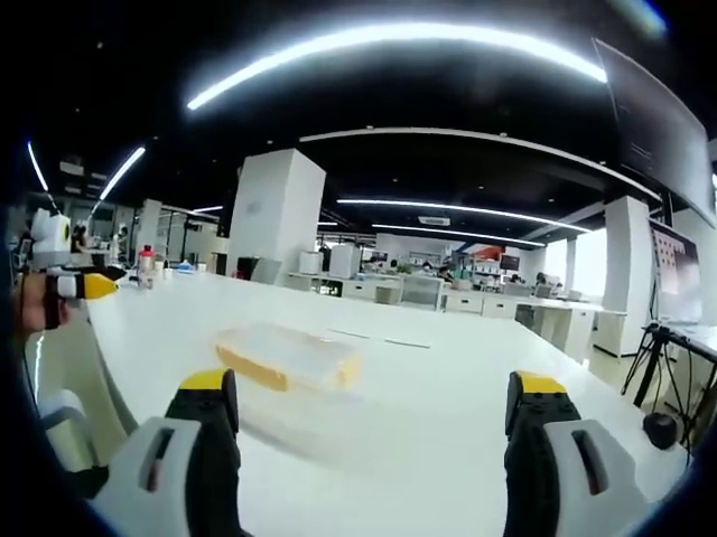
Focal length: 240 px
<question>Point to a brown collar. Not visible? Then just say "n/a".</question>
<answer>n/a</answer>
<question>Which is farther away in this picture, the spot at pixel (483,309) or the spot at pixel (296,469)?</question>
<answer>spot at pixel (483,309)</answer>
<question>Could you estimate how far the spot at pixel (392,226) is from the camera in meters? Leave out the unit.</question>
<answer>5.82</answer>
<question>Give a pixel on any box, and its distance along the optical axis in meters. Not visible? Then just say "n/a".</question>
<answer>(290,356), 0.27 m</answer>
